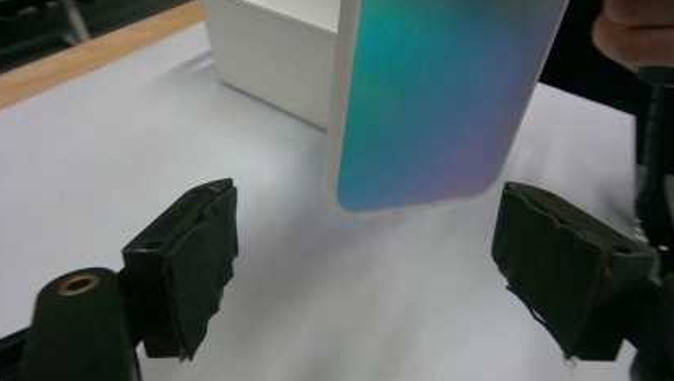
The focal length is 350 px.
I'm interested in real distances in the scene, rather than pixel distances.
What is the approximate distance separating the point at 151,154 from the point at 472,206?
0.257m

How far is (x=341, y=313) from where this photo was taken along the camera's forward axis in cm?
20.7

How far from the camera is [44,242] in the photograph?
0.220 meters

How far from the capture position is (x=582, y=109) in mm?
386

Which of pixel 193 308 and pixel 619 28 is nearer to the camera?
pixel 193 308

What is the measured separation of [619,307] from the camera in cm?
6.6

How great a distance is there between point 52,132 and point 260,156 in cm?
17.4

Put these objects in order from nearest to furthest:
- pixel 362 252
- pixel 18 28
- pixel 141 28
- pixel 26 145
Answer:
pixel 362 252
pixel 26 145
pixel 141 28
pixel 18 28

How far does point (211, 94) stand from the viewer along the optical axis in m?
0.340

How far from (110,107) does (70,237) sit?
14.3cm

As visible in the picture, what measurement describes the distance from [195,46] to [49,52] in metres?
1.570

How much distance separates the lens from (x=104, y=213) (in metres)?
0.239

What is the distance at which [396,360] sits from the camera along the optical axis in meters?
0.192

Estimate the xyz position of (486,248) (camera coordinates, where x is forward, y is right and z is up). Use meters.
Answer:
(0.248, 0.106, -0.041)

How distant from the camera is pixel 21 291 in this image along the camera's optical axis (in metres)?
0.198

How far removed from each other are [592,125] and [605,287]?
380 millimetres

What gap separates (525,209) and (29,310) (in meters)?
0.248

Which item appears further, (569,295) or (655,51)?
(655,51)

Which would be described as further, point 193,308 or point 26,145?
point 26,145

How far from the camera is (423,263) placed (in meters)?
0.236

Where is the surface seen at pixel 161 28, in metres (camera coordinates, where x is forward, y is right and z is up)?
(0.457, -0.231, 0.213)

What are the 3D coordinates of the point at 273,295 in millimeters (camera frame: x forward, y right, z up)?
(211, -38, -63)

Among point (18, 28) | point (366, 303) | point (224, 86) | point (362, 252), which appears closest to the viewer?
point (366, 303)
